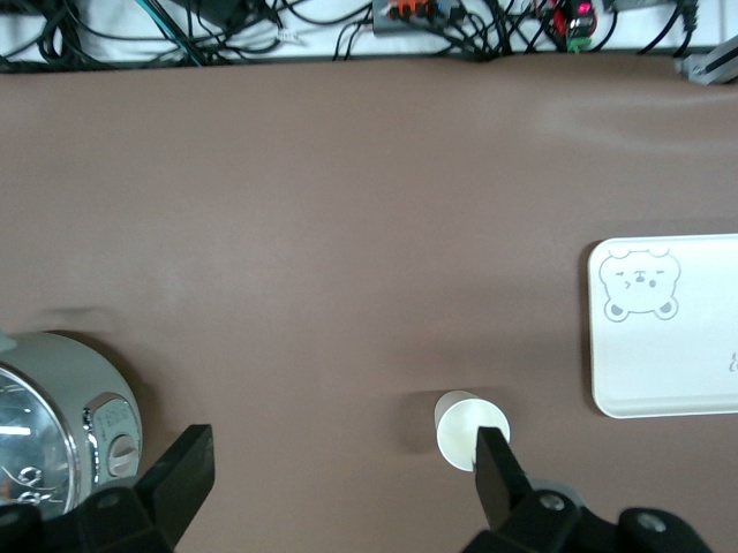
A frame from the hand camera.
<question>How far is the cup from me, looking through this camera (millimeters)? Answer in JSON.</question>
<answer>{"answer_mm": 473}</answer>
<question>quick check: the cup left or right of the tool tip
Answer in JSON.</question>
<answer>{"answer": "right"}</answer>
